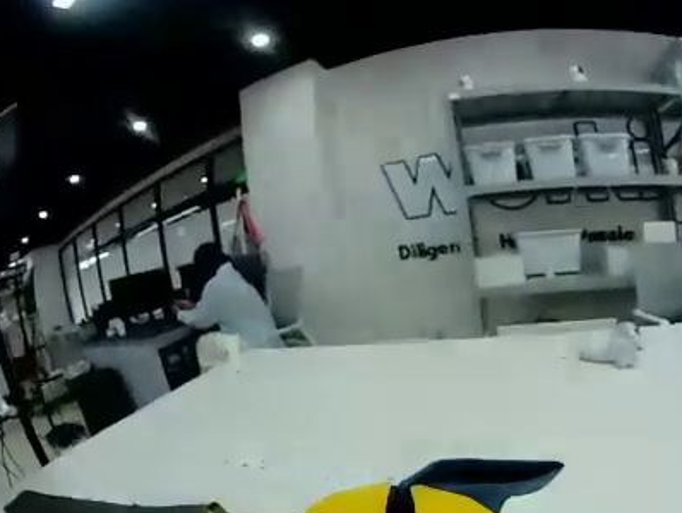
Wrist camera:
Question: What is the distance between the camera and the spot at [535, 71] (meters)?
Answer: 2.14 metres, roughly.

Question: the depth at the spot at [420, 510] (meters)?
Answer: 0.08 metres.

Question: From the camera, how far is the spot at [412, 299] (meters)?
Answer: Its depth is about 2.64 metres.

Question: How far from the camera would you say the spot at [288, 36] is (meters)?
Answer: It's about 2.62 metres away.

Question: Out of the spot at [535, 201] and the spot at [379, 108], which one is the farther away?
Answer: The farther one is the spot at [379, 108].

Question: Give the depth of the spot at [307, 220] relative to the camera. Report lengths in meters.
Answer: Roughly 2.71 metres from the viewpoint.

